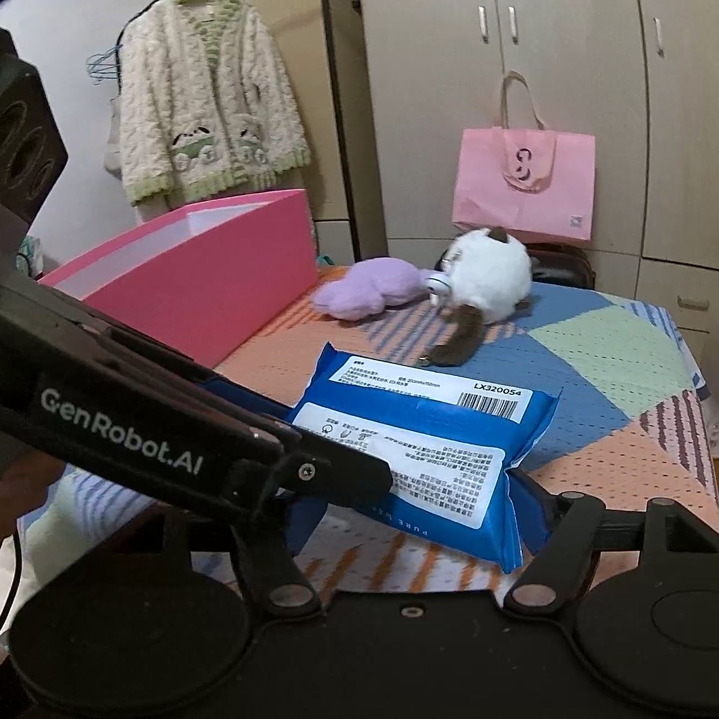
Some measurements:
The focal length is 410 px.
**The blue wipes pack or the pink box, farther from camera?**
pink box

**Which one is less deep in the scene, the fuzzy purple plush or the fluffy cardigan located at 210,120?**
fuzzy purple plush

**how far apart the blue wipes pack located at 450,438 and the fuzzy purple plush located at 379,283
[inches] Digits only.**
9.7

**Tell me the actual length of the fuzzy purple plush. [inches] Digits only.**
4.0

